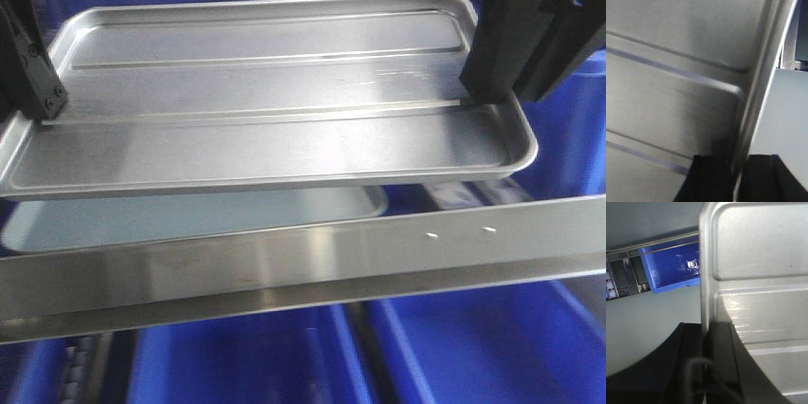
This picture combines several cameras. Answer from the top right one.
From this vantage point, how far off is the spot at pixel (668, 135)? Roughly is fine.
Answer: It's roughly 13 cm from the lens.
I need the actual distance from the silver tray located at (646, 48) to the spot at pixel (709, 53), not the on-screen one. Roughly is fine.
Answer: It's about 3 cm.
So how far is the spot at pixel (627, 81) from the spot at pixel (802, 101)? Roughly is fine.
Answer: Somewhere around 91 cm.
